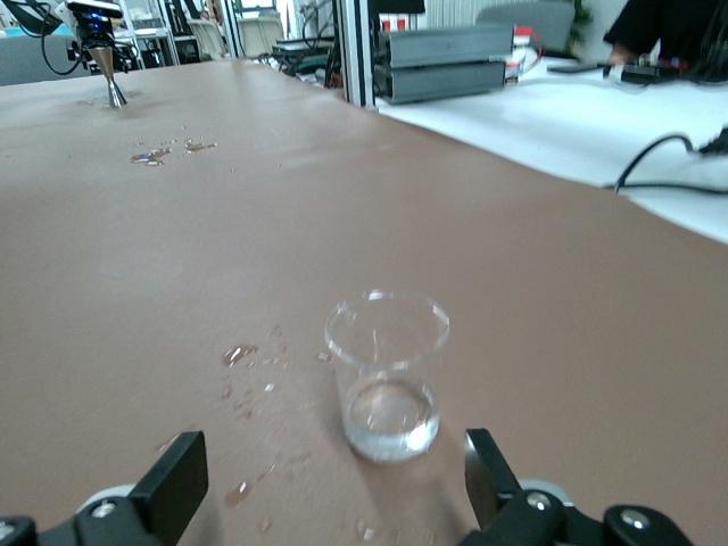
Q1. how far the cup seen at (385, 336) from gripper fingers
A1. 4.2in

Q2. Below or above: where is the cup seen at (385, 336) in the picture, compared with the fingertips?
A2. above

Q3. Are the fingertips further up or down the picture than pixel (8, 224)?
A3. down

